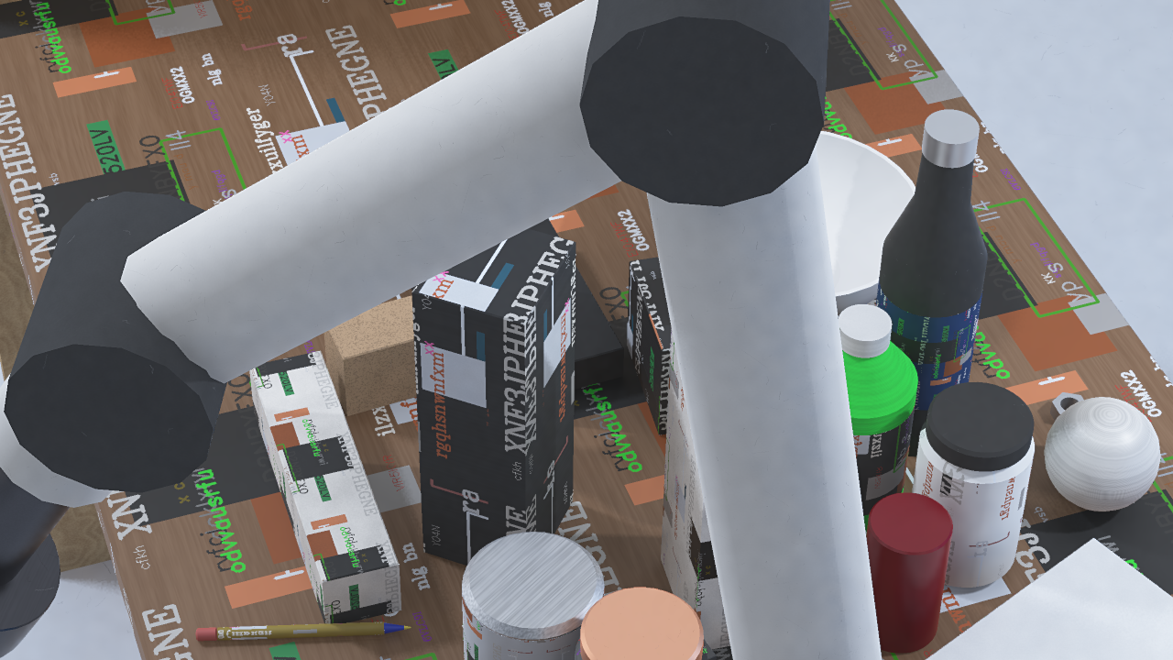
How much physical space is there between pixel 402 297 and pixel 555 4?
1.065 feet

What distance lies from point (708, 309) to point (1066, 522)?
2.256 ft

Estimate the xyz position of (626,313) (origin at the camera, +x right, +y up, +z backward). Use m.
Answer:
(0.025, 0.011, -1.710)

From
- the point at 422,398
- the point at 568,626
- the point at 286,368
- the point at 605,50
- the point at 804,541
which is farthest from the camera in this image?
the point at 286,368

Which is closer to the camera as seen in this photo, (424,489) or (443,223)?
(443,223)

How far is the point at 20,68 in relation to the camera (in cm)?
188.2

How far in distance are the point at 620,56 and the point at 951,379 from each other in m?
0.761

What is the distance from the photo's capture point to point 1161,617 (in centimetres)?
149.2

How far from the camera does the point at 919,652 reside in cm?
151.2

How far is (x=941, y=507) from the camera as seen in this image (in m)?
1.477

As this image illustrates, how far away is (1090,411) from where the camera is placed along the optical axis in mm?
1560

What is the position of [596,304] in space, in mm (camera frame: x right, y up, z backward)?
(6, 16, -1678)

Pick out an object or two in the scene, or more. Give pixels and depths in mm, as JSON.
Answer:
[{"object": "box", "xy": [496, 394], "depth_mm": 1447}, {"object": "pen", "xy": [297, 631], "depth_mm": 1510}]

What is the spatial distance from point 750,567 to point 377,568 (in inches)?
19.38

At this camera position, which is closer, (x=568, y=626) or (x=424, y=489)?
(x=568, y=626)

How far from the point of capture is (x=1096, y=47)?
114.12 inches

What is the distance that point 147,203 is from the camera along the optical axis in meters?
1.036

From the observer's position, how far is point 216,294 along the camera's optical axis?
0.977 metres
